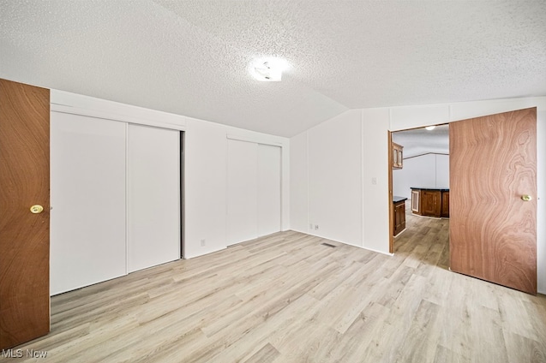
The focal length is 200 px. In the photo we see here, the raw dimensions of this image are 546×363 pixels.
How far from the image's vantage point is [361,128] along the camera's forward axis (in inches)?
144

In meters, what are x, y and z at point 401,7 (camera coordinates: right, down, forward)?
(0.86, -1.16, 1.31)

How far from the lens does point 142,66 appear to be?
2.03 m

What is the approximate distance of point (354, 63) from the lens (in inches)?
81.5

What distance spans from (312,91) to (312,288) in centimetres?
269

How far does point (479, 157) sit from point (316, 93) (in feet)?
7.50

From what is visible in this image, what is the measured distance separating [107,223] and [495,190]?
4.88 metres

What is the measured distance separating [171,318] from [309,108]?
138 inches

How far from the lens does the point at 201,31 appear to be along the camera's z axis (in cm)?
172

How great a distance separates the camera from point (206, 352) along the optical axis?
1.49 meters

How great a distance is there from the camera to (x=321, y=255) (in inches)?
131

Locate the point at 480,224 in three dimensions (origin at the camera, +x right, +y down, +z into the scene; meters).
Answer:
(2.67, 0.55, 2.53)

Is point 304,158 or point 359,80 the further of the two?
point 304,158

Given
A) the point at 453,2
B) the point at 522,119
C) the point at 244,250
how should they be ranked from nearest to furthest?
the point at 453,2 → the point at 522,119 → the point at 244,250

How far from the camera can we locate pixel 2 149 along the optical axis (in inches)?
58.3

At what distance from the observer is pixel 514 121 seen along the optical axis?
2280 mm

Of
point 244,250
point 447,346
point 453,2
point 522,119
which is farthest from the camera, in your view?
point 244,250

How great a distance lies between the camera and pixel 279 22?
5.05ft

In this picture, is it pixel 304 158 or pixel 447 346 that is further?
pixel 304 158

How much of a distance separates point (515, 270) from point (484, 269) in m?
0.26

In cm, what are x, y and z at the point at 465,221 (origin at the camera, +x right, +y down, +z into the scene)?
(260, 53, 265)

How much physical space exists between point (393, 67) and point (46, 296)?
385 centimetres

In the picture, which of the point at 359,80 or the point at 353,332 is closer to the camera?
the point at 353,332
